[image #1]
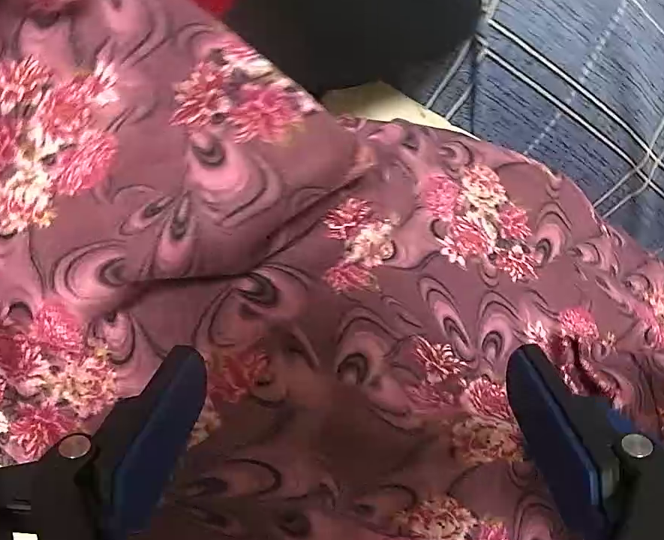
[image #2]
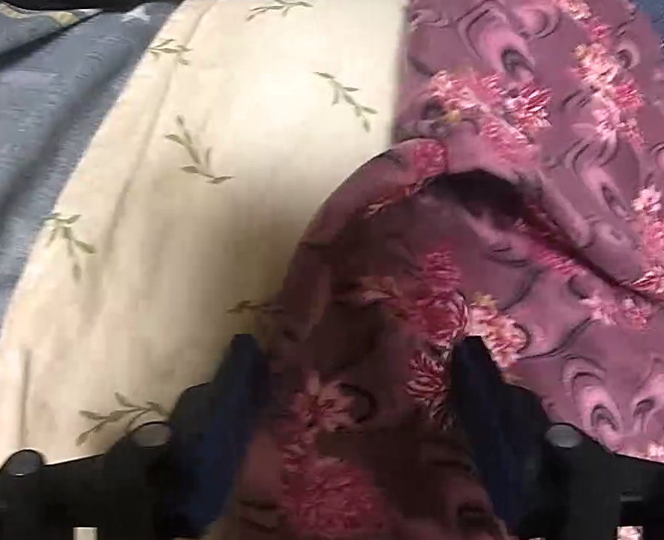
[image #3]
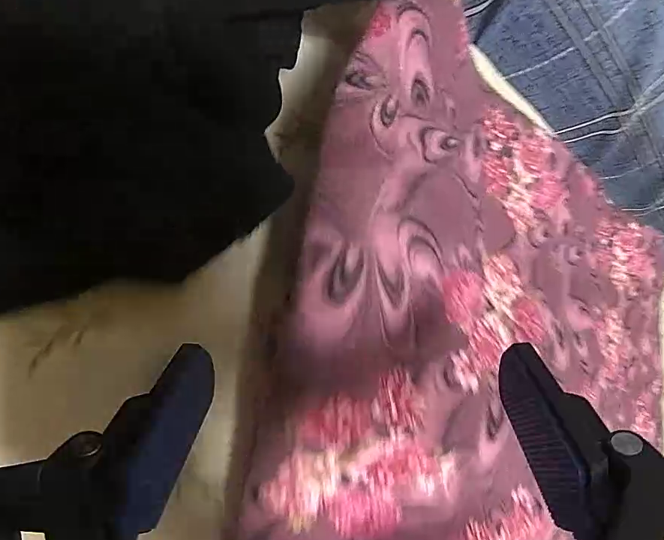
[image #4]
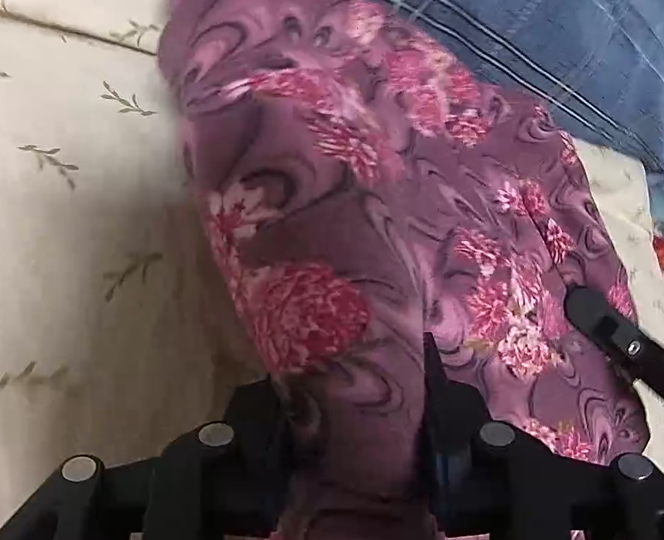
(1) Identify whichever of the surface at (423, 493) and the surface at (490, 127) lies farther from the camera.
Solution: Between the surface at (423, 493) and the surface at (490, 127), the one lying at greater depth is the surface at (490, 127).
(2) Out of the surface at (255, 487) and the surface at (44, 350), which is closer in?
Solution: The nearer to the camera, of the surface at (255, 487) and the surface at (44, 350), is the surface at (255, 487).
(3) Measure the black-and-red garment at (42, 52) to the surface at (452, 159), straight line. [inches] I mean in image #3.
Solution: The black-and-red garment at (42, 52) and the surface at (452, 159) sit about 5.1 in from each other.
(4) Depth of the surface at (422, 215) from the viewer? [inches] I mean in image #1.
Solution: The range from the camera to the surface at (422, 215) is 8.5 in.
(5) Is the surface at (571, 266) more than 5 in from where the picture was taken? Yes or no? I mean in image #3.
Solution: Yes
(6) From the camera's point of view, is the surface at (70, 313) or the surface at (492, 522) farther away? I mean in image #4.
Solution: Between the surface at (492, 522) and the surface at (70, 313), the object deeper in the scene is the surface at (70, 313).
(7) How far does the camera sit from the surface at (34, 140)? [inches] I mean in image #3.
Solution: Along the camera's viewing axis, the surface at (34, 140) is 3.3 in out.
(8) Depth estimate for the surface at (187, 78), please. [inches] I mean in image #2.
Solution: The distance between the lens and the surface at (187, 78) is 5.6 in.
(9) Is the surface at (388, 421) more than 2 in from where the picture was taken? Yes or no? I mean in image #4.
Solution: Yes
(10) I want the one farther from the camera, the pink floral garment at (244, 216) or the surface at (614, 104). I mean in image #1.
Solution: Of the pink floral garment at (244, 216) and the surface at (614, 104), the more remote from the camera is the surface at (614, 104).
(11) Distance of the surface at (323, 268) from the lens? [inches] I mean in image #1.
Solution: Looking through the camera, the surface at (323, 268) is about 7.2 in away.
